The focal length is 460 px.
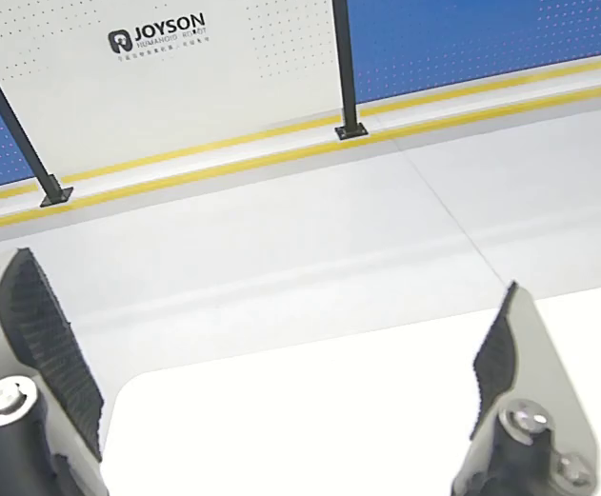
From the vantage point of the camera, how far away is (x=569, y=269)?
52.42 inches

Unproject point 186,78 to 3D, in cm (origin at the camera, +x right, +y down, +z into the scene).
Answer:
(-49.4, -73.2, 197.6)

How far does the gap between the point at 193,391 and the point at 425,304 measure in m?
0.997

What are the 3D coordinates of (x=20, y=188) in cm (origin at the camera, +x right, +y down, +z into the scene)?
(-140.3, -29.8, 222.6)

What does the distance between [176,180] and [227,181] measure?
251mm

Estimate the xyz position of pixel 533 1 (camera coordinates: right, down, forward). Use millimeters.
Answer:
(1007, -1064, 1987)

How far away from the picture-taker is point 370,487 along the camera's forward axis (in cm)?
34.9

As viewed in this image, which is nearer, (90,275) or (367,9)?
(90,275)

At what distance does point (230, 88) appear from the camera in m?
2.028

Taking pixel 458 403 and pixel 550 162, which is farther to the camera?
pixel 550 162

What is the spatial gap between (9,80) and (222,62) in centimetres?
90.0

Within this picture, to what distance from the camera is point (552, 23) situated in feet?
6.729

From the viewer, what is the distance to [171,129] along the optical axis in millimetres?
2107

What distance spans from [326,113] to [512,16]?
906 millimetres

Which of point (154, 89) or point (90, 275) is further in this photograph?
point (154, 89)

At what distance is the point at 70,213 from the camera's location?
203.2 centimetres

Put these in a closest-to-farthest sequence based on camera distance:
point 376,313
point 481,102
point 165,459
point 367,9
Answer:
point 165,459, point 376,313, point 367,9, point 481,102

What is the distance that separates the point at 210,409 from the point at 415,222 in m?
1.300

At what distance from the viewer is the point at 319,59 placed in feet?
6.587

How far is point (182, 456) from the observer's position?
1.289 ft

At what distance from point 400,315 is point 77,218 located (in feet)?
4.892

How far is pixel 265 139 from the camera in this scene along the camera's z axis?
2199 mm

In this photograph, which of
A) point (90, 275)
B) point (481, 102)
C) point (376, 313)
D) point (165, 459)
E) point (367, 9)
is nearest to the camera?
point (165, 459)
